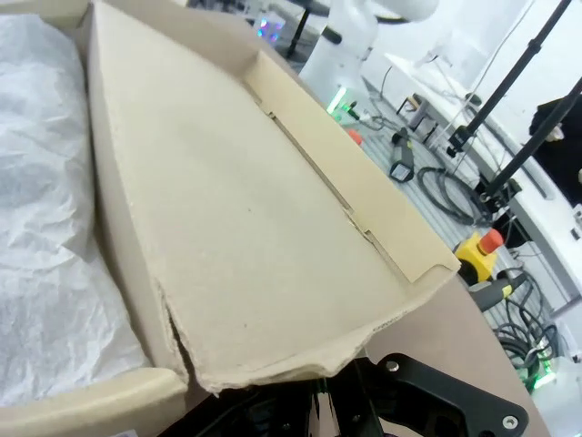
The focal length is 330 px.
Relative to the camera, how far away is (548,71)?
1415 millimetres

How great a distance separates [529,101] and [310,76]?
1.775m

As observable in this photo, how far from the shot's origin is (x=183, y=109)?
0.626 ft

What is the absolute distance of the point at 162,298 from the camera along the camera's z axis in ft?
0.298

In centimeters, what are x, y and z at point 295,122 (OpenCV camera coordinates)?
(0.2, -10.7, 33.6)

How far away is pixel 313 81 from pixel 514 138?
0.897 m

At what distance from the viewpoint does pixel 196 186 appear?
0.145 m

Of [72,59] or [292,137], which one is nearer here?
[72,59]

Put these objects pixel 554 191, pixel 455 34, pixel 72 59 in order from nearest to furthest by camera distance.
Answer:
pixel 72 59, pixel 455 34, pixel 554 191

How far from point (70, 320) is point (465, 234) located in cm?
74.6

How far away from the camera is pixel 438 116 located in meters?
0.931

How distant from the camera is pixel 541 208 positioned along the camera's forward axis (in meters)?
0.753

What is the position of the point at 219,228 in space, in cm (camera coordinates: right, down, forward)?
(-3.0, 0.2, 13.4)

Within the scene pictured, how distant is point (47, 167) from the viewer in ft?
0.448

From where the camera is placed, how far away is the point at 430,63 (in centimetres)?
99.2

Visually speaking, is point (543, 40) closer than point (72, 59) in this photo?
No

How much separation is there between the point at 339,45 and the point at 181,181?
590 mm

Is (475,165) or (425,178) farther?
(475,165)

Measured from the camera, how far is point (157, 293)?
9.1 cm

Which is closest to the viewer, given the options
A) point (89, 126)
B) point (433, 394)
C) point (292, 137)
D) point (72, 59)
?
point (433, 394)

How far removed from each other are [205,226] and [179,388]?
66 millimetres

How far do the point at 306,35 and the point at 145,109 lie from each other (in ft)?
10.499

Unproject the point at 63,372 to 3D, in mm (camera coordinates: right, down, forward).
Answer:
(-76, 49, 83)
